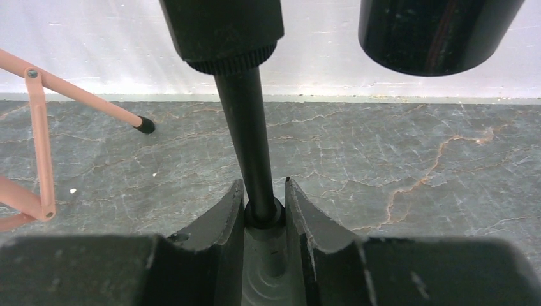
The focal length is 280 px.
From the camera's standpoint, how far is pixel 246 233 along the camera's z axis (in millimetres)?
129

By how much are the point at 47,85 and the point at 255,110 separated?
24.8 centimetres

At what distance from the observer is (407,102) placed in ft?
1.223

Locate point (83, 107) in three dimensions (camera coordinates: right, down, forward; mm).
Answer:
(-276, -69, 407)

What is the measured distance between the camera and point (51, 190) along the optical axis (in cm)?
27.1

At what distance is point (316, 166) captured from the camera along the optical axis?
323mm

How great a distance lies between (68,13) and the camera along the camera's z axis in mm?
342

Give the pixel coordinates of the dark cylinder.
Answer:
(441, 32)

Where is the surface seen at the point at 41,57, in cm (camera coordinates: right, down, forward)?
(-33.1, -14.0, 39.8)

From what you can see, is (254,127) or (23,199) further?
(23,199)

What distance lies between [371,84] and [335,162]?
13.5 centimetres

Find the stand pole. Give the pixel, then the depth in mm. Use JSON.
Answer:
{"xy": [252, 127], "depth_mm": 85}

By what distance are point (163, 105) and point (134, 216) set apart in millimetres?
169

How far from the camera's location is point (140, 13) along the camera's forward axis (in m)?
0.327

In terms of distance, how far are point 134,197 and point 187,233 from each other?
272 mm

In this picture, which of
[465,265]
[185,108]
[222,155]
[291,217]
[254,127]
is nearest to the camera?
[465,265]

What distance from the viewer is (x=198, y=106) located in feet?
1.290

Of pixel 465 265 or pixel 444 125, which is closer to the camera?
pixel 465 265

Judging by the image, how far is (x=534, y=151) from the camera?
31.7 cm
